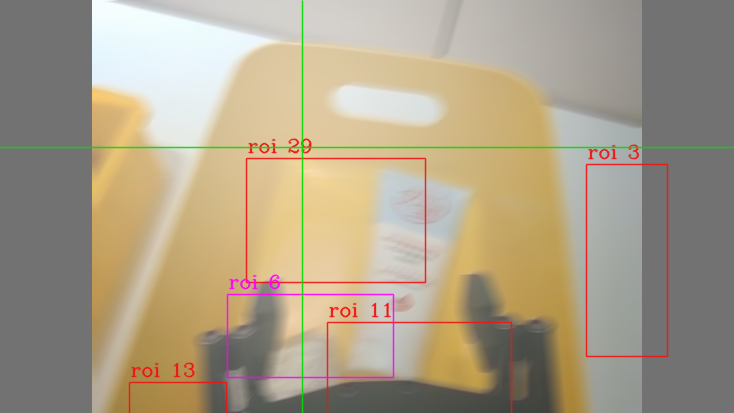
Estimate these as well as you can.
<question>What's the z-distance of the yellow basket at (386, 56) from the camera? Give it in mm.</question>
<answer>272 mm</answer>
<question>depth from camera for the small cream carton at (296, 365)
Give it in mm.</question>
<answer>281 mm</answer>
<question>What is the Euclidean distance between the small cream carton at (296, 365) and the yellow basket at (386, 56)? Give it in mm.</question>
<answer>208 mm</answer>
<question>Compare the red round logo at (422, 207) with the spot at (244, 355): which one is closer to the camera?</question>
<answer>The spot at (244, 355)</answer>
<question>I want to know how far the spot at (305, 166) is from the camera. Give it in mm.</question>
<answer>368 mm</answer>
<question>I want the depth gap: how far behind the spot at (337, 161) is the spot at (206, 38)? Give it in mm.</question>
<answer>75 mm</answer>
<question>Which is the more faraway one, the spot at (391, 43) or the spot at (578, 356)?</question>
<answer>The spot at (391, 43)</answer>
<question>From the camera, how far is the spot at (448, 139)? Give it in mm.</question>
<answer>333 mm</answer>
